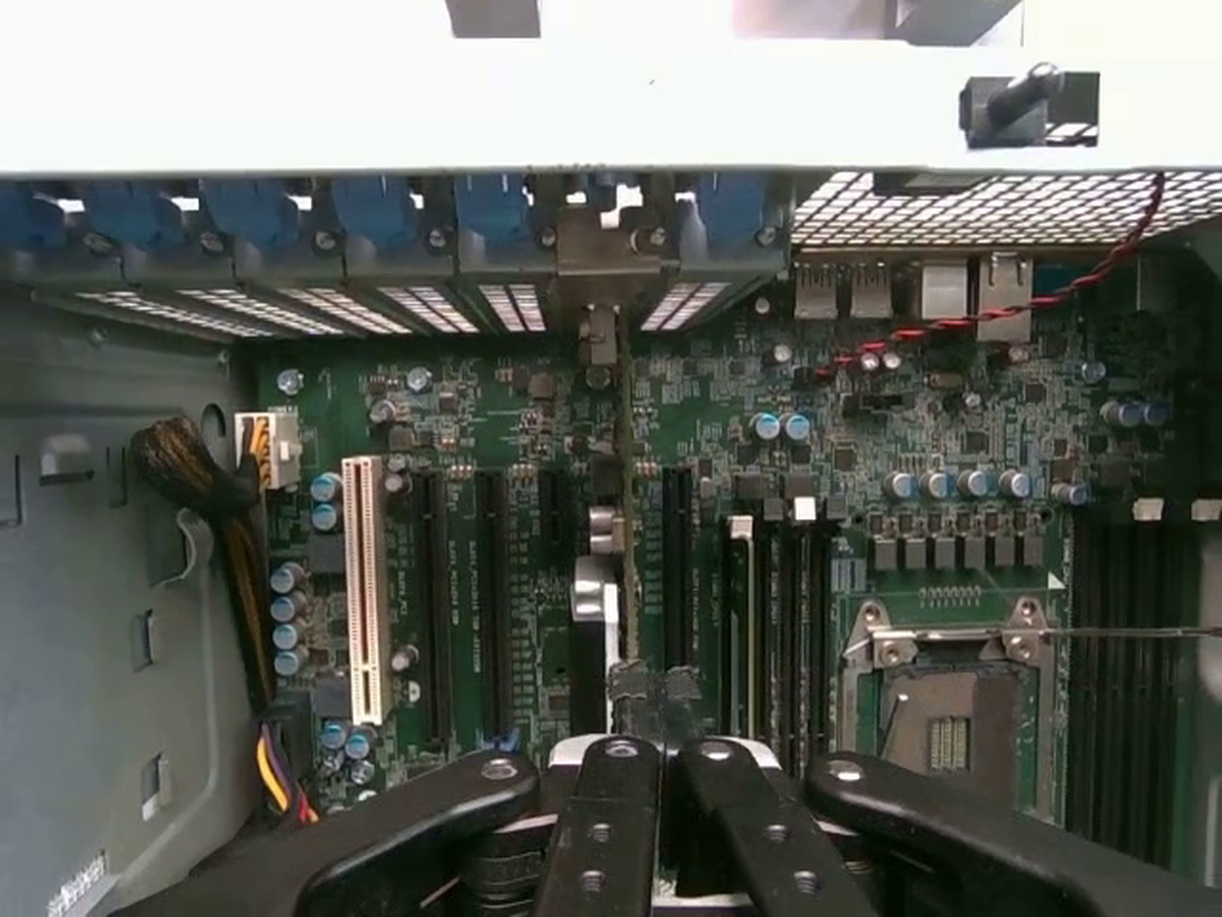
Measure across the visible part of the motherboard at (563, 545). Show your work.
Physical size ≈ 27.5 cm
Endpoints: (269, 541), (1071, 552)
Apparent size = √((1071 - 269)² + (552 - 541)²) = 802 px
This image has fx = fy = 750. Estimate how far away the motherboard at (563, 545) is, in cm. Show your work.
Depth = focal length · physical size / apparent size = 750 · 27.5 / 802 = 25.7 cm
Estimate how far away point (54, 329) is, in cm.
15.9
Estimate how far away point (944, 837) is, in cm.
8.6
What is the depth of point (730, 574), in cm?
25.0
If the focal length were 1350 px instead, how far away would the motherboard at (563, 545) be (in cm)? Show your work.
Depth = focal length · physical size / apparent size = 1350 · 27.5 / 802 = 46.3 cm
